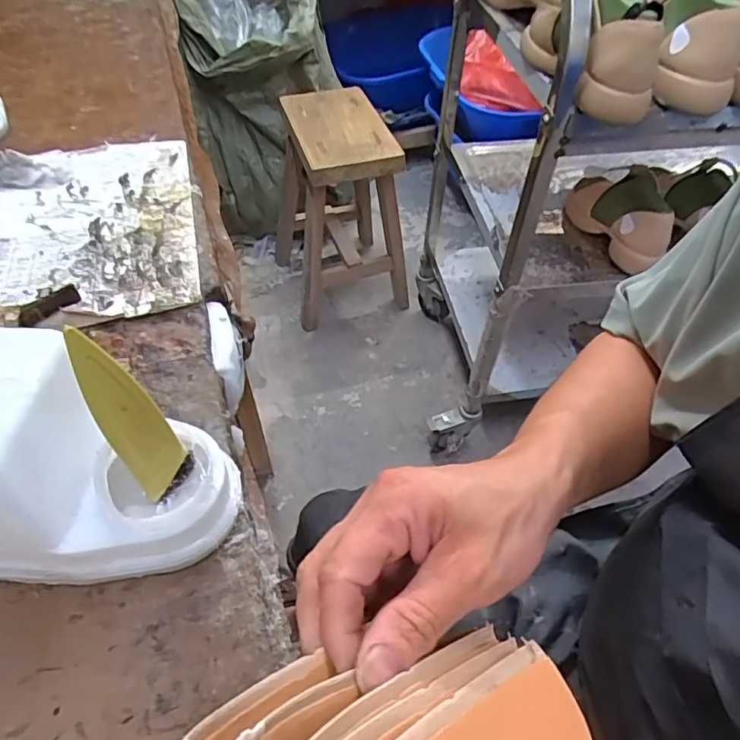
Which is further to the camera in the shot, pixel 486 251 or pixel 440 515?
pixel 486 251

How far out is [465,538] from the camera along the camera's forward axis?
217 mm

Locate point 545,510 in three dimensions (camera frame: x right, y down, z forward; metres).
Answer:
(0.075, 0.061, 0.240)

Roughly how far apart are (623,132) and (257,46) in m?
0.873

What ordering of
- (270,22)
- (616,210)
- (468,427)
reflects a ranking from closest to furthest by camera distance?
(616,210) < (468,427) < (270,22)

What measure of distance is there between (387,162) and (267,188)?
0.508 m

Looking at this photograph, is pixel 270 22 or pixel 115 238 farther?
pixel 270 22

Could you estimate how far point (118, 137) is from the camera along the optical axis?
0.682 m

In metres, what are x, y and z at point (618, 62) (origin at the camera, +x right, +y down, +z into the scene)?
(0.263, -0.325, 0.591)

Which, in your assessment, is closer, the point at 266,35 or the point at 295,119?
the point at 295,119

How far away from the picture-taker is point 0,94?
0.724 meters

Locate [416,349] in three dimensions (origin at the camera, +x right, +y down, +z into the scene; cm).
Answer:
(11.5, -5.2, 137.8)

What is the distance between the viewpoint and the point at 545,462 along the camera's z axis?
265 mm

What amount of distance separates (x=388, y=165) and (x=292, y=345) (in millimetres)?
496

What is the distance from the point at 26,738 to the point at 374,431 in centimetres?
97.2

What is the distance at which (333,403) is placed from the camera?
1284 millimetres

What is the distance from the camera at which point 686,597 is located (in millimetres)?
285

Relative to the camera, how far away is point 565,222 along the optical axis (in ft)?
3.375

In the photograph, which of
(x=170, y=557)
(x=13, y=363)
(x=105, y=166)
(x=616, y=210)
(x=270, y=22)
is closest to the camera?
(x=13, y=363)

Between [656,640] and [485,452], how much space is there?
90.7cm

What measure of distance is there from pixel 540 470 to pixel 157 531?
8.50 inches

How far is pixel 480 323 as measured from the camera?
3.968 feet

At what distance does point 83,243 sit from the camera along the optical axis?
53.7cm
